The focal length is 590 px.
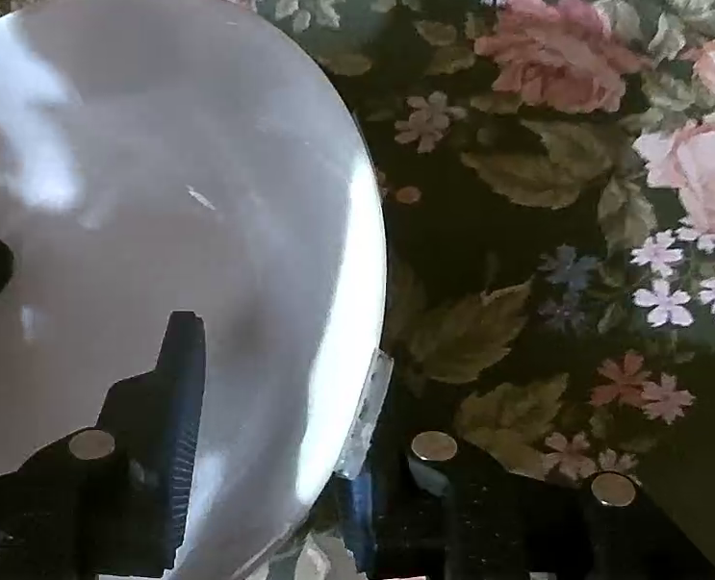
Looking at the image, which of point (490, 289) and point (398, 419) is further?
point (490, 289)

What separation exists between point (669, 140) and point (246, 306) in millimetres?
141

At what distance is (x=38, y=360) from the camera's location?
14.1 centimetres

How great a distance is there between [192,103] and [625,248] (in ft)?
0.395

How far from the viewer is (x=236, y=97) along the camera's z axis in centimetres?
12.3

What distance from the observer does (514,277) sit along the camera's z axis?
15.5 cm

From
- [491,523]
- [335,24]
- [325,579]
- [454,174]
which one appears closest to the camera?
[491,523]

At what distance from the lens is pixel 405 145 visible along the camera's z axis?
181 millimetres

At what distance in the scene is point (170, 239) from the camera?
0.145 metres

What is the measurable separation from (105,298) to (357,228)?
80 mm

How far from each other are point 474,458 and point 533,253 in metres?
0.086

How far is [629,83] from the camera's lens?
18.4 cm

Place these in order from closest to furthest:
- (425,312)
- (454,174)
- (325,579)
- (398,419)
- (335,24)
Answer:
(398,419), (325,579), (425,312), (454,174), (335,24)

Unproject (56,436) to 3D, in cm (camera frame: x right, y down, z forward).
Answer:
(-7.3, 3.9, 13.3)

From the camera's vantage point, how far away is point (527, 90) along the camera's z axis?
0.616 ft

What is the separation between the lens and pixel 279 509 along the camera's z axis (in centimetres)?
8.9

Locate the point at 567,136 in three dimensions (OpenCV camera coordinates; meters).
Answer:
(0.068, -0.046, 0.176)

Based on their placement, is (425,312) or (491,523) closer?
(491,523)

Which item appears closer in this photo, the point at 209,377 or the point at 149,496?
the point at 149,496

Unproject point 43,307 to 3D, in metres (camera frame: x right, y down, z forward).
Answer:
(-0.083, 0.007, 0.145)

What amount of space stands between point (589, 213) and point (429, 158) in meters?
0.051

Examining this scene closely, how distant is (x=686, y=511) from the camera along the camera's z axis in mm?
124

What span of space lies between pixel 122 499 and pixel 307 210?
66 mm
